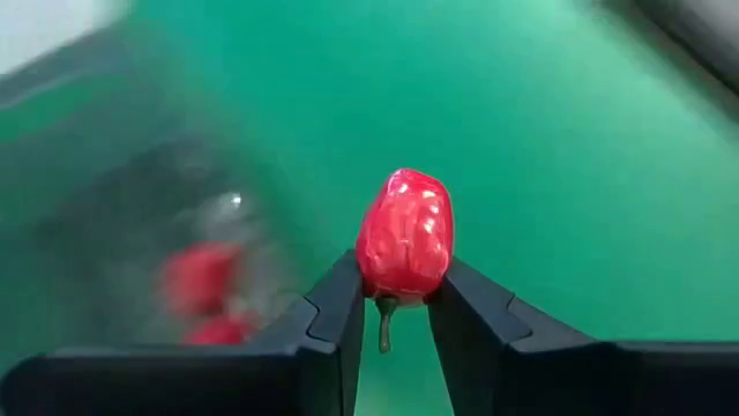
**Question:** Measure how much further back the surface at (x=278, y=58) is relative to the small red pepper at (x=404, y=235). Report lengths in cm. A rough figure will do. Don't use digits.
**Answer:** seventeen centimetres

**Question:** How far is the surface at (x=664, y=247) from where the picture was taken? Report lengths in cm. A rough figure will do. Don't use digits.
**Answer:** twenty-two centimetres

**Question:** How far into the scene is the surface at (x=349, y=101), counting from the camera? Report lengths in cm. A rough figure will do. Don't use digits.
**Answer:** twenty-five centimetres

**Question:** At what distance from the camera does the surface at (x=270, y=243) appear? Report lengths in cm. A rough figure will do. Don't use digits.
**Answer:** twenty-two centimetres

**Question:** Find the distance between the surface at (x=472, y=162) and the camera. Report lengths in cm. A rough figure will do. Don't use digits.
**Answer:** twenty-four centimetres

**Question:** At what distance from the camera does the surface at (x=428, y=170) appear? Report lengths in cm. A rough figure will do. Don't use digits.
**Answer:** twenty-three centimetres

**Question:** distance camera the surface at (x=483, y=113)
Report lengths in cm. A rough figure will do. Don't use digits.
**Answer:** twenty-four centimetres

